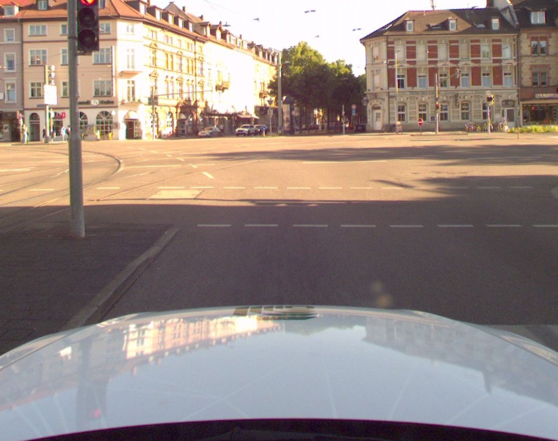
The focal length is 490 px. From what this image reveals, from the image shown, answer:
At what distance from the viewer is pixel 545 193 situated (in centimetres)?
999

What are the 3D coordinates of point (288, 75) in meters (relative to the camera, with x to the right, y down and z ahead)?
(1.22, -19.50, 65.20)

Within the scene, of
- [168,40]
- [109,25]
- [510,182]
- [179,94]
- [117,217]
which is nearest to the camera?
[117,217]

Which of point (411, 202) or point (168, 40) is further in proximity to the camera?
point (168, 40)

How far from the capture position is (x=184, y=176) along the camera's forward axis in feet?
42.2

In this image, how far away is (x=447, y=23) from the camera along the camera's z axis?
5508cm

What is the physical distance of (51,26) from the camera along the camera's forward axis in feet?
178

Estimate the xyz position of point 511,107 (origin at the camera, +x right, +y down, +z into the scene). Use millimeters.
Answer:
(27004, -13023, 56738)

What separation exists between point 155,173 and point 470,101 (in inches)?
2025

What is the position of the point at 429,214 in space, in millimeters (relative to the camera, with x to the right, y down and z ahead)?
(2350, -118, 7950)

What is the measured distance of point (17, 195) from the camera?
10.0 m

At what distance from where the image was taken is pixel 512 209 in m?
8.44

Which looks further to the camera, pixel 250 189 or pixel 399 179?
pixel 399 179

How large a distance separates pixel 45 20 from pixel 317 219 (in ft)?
192

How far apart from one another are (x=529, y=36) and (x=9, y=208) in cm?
6081

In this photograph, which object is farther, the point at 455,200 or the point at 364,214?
the point at 455,200

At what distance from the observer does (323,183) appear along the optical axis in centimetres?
1143

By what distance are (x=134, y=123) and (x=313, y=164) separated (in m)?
46.9

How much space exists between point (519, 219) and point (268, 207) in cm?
387

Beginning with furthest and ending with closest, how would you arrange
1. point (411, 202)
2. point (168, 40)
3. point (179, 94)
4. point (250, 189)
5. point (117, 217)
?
point (179, 94) > point (168, 40) > point (250, 189) > point (411, 202) > point (117, 217)

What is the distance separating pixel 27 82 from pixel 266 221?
58412mm

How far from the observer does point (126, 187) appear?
11.0m

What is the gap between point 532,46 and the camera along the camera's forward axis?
5510 centimetres
